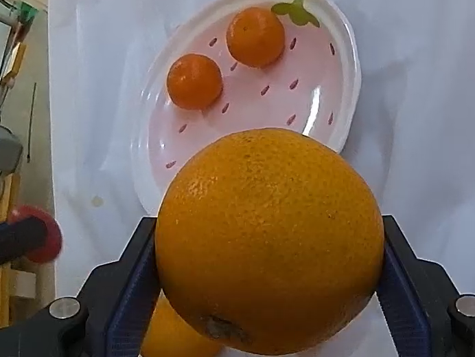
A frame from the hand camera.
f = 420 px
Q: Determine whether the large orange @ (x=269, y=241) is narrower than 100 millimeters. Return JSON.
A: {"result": true}
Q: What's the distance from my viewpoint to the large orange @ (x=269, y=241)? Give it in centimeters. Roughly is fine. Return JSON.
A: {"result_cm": 8}
